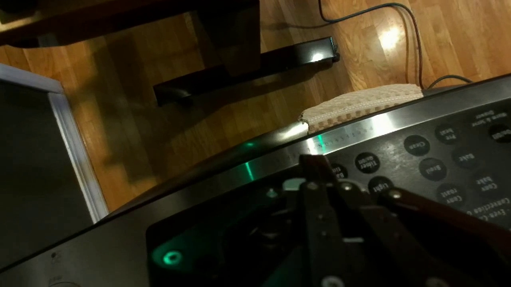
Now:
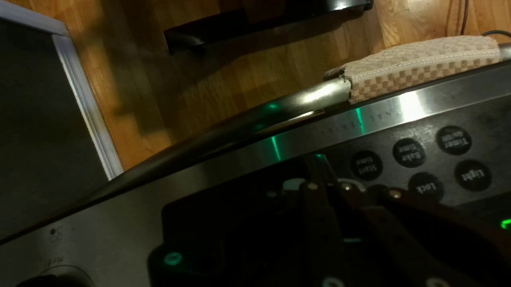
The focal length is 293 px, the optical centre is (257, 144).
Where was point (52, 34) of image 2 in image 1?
[48, 92]
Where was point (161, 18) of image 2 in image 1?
[150, 74]
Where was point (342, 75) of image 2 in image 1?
[300, 119]
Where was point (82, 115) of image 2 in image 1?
[72, 166]
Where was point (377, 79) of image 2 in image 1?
[329, 120]
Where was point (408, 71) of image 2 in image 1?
[353, 114]
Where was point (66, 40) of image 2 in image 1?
[61, 97]
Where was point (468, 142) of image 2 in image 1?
[377, 163]
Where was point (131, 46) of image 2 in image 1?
[123, 100]
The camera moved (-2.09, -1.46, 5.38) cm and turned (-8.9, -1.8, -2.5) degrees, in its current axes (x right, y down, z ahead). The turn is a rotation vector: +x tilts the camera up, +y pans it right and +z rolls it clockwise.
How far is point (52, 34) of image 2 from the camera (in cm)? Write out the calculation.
Same point in image 1: (48, 92)
Lens distortion: small
Without the rotation = (48, 92) rotated by (8.9, 1.8, 2.5) degrees = (57, 36)
Shift in x = 57 − 52 = 5 px, too small to triangulate
Estimated depth ≈ 94.0 cm
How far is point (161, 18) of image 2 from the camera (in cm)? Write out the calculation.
Same point in image 1: (150, 74)
Lens distortion: small
Without the rotation = (150, 74) rotated by (8.9, 1.8, 2.5) degrees = (159, 20)
Shift in x = 159 − 161 = -2 px, too small to triangulate
Estimated depth ≈ 100.1 cm
